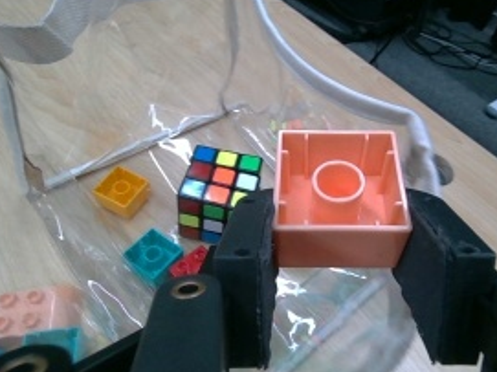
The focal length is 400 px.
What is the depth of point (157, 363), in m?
0.05
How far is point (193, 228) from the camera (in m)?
0.31
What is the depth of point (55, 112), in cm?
38.7
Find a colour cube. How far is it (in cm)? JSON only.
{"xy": [218, 193], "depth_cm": 29.4}
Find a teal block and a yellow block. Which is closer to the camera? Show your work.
Teal block: pixel (153, 253), depth ≈ 29.8 cm
Yellow block: pixel (120, 191), depth ≈ 32.9 cm
Depths: 29.8 < 32.9
Closer to the camera: teal block
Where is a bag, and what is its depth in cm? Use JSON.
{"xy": [33, 46], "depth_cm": 20.5}
